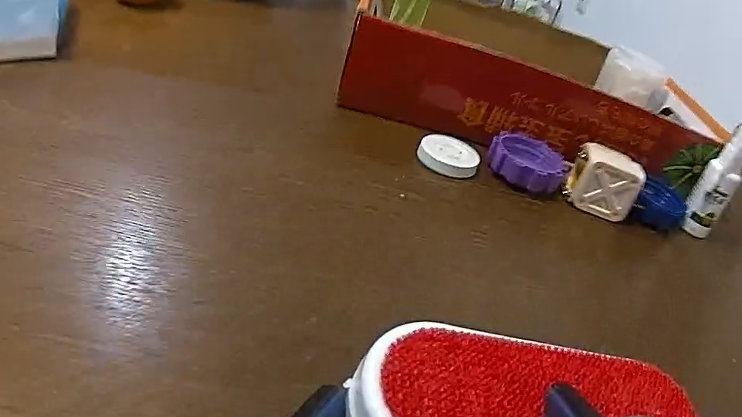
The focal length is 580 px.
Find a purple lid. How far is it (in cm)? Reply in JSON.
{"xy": [525, 161], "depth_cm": 37.5}
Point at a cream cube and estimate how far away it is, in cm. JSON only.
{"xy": [608, 181], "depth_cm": 37.6}
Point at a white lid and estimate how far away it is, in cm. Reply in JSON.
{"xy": [448, 155], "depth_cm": 36.4}
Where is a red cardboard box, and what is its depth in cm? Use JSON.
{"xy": [452, 82], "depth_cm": 38.5}
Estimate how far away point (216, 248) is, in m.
0.24
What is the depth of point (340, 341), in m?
0.22
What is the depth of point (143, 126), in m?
0.29
